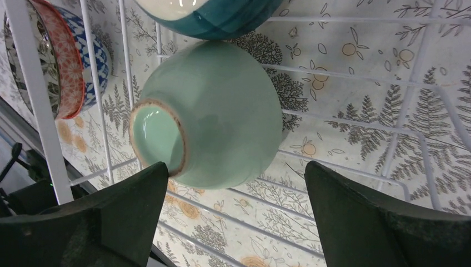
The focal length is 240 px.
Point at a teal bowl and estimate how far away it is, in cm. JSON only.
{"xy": [206, 120], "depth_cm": 13.9}
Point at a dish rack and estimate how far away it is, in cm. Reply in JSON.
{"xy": [53, 147], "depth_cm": 16.9}
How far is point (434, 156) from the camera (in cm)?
15.8
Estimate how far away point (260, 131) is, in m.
0.157
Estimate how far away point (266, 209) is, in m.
0.237
